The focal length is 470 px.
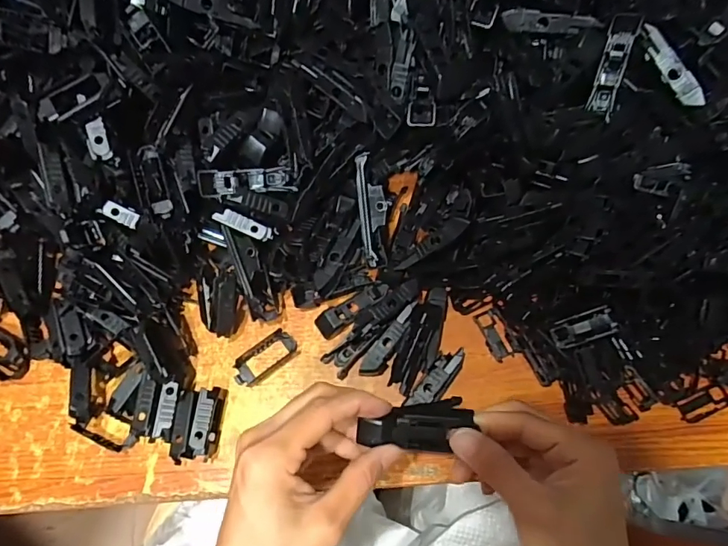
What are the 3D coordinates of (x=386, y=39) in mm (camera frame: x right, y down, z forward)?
(15, -157, 333)

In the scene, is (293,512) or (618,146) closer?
(293,512)

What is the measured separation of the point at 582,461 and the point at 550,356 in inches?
4.42

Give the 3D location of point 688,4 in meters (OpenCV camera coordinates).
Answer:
(0.223, -0.184, 0.345)

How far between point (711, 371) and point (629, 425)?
6.8cm

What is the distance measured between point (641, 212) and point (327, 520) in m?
0.28

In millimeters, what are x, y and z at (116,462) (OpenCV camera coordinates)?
(-179, 138, 330)

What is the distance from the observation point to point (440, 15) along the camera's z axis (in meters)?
0.36

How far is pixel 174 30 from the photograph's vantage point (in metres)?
0.34

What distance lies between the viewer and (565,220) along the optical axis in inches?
13.78

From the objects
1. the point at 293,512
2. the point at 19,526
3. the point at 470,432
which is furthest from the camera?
the point at 19,526

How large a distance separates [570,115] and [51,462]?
456 millimetres

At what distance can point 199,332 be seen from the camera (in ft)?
1.21

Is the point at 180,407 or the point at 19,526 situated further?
the point at 19,526

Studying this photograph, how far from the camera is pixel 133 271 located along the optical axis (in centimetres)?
34.1

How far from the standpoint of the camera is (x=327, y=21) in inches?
14.36

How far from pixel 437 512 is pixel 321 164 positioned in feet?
1.21

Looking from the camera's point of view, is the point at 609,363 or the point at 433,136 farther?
the point at 433,136

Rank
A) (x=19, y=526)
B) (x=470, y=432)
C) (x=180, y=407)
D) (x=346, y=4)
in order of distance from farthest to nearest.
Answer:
(x=19, y=526) → (x=346, y=4) → (x=180, y=407) → (x=470, y=432)

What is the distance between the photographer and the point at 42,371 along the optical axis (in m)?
0.36

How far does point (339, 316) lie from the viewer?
365 mm

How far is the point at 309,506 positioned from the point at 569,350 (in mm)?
210

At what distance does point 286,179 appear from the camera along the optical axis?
0.35m
